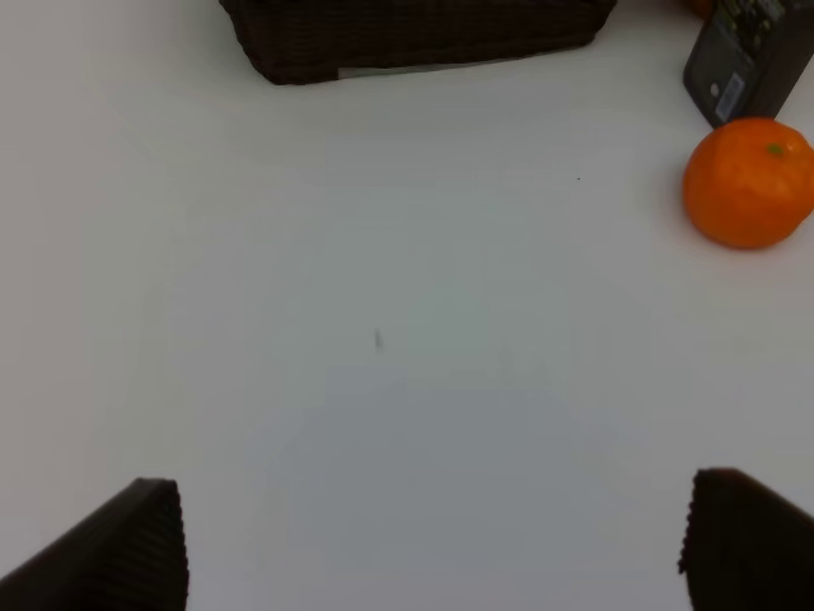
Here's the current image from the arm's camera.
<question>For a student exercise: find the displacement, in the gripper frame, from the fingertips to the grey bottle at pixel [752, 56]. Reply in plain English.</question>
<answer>Looks like 7.7 inches right, 1.3 inches up and 14.6 inches forward.</answer>
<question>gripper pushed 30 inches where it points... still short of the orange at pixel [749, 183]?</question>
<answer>no</answer>
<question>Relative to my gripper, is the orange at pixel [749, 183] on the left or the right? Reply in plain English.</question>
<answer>Right for the orange at pixel [749, 183].</answer>
